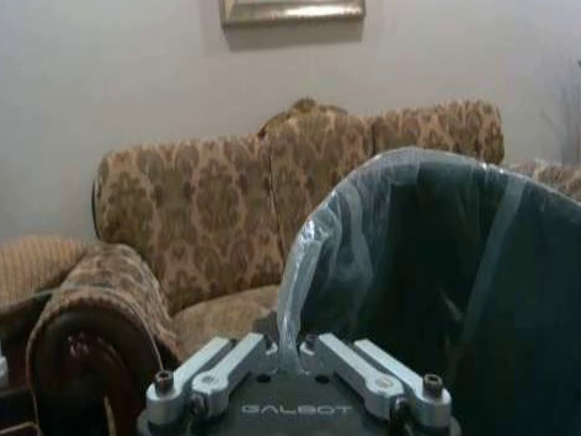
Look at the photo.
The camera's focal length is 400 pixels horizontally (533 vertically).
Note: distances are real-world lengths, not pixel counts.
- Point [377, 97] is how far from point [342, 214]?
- 2.08 metres
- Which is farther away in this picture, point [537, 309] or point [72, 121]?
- point [72, 121]
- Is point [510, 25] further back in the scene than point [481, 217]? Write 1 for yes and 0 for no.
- 1
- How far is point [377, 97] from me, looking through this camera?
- 2.28 metres
